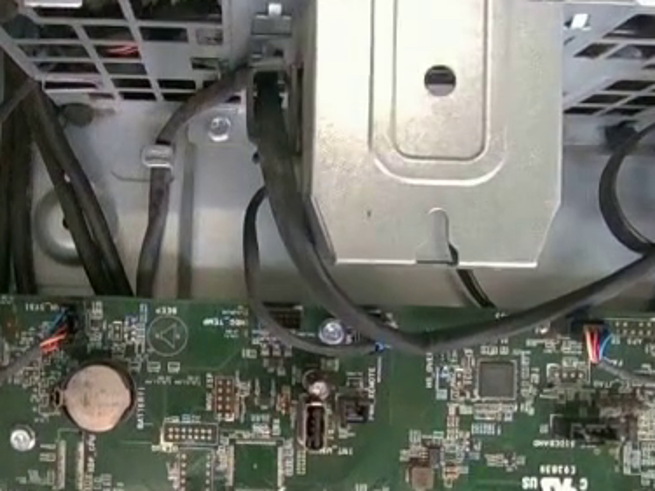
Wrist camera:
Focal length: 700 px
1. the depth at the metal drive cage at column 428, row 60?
approximately 13.9 centimeters
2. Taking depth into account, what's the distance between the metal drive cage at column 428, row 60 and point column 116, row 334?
approximately 12.4 centimeters
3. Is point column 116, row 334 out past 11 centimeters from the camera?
yes
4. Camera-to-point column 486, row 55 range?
approximately 14.1 centimeters
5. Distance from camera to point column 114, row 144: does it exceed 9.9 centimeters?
yes
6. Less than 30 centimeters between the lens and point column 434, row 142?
yes
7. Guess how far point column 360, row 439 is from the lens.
approximately 21.4 centimeters
